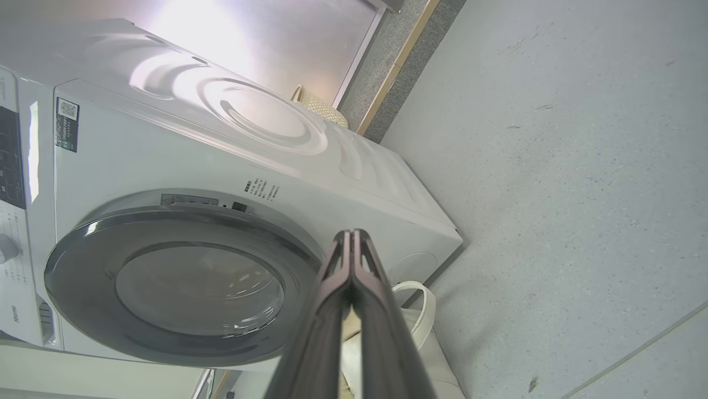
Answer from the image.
- For the log: distance between point (x=354, y=81) and point (x=308, y=141) (m)? A rough figure will do.
- ~0.78 m
- For the log: distance between point (x=385, y=28) and point (x=64, y=277) (m)? A rough figure will do.
- ~1.27 m
- For the log: distance between point (x=259, y=308) and point (x=365, y=121) (m)? A rough figure will do.
- ~0.78 m
